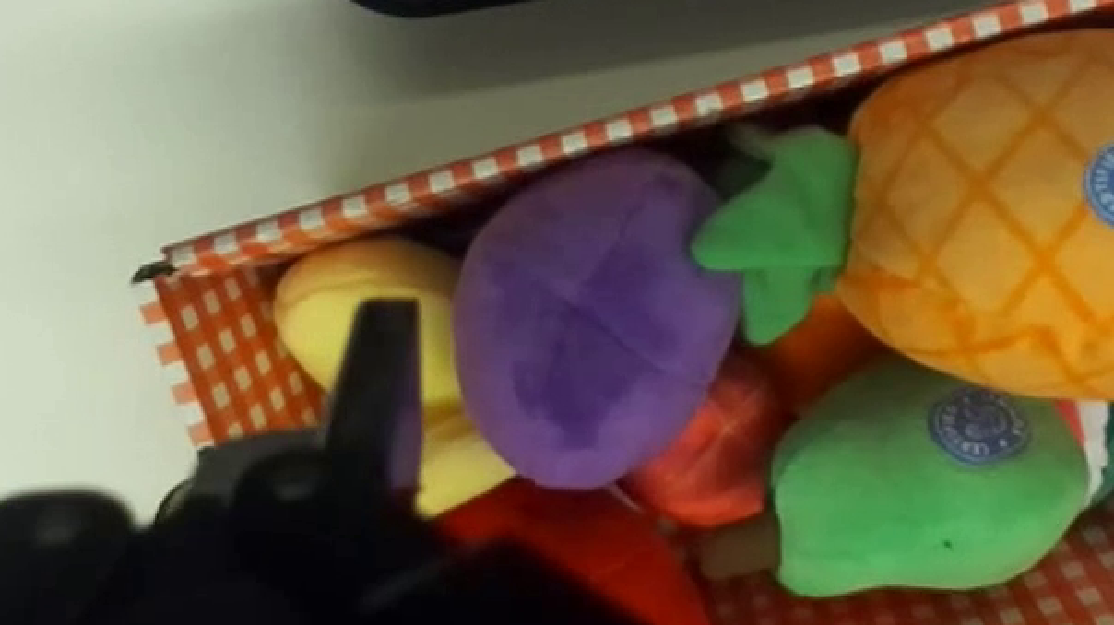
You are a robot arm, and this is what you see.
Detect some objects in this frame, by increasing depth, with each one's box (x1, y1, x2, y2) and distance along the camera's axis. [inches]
1. purple plush eggplant: [454, 151, 740, 489], 11.8 in
2. green plush pear: [771, 360, 1090, 597], 12.6 in
3. red plush toy: [622, 354, 789, 529], 13.6 in

